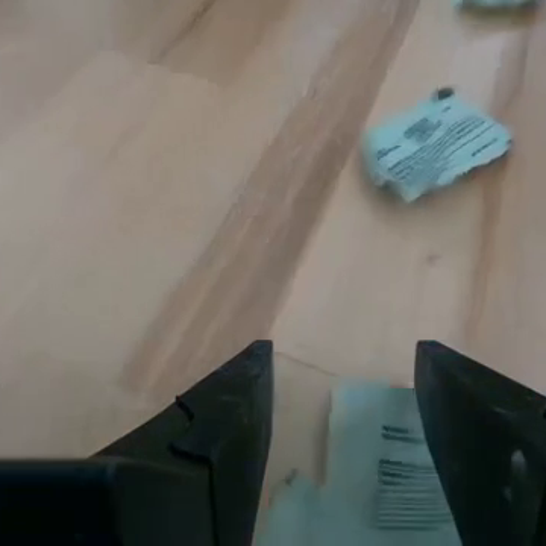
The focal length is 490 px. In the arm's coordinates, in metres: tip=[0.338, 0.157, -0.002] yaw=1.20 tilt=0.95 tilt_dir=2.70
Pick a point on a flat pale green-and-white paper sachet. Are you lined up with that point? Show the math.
Flat pale green-and-white paper sachet: at (392, 446)
Going straight down, the gripper lands at: (337, 371)
Error right in the picture ≈ 0.012 m
Error up in the picture ≈ -0.017 m
Picture right, in the arm's axes = (cos(yaw), sin(yaw)) = (cos(1.20), sin(1.20)) = (0.362, 0.932)
Picture up, in the arm's axes = (-sin(yaw), cos(yaw)) = (-0.932, 0.362)
Move = error right × picture right + error up × picture up = 0.012 × (0.362, 0.932) + (-0.017) × (-0.932, 0.362) = (0.020, 0.005) m
Target = tip + move = (0.338, 0.157) + (0.020, 0.005) = (0.358, 0.162) m
Length of the move = √(0.020² + 0.005²) = 0.021 m
Lined up (within 0.02 m)? 0.021 ≥ 0.02, so no
